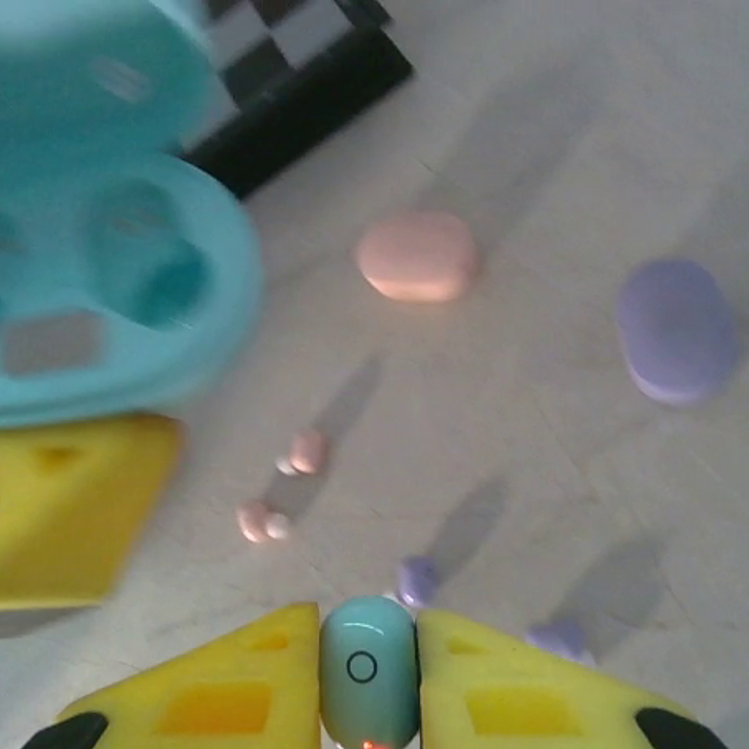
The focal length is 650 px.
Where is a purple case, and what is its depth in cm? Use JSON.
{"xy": [677, 331], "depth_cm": 25.6}
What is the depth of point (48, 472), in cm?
9.2
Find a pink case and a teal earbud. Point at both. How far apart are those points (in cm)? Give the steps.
Pink case: at (417, 257), depth ≈ 31.7 cm
Teal earbud: at (369, 670), depth ≈ 8.2 cm
Difference across the image ≈ 10.7 cm
Depth difference = 31.7 - 8.2 = 23.5 cm
Total distance = √(difference across the image² + depth difference²) = √(10.7² + 23.5²) = 25.8 cm
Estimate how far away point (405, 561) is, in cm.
29.2
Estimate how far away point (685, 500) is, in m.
0.26
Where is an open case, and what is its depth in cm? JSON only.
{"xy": [53, 291], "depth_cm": 9.3}
